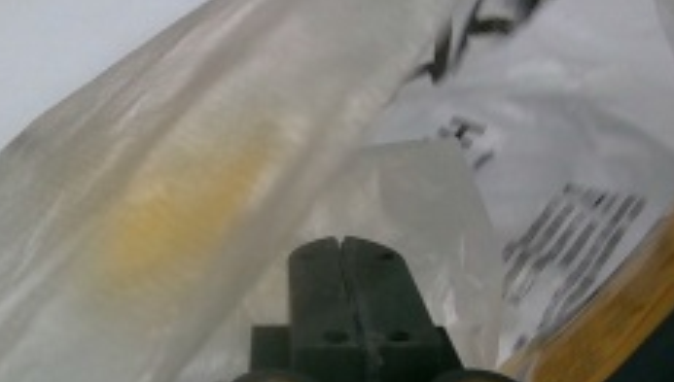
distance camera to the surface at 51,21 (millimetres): 264
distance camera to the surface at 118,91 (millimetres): 234
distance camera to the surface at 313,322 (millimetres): 84
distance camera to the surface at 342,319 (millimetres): 84
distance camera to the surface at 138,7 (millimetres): 280
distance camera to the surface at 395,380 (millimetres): 78
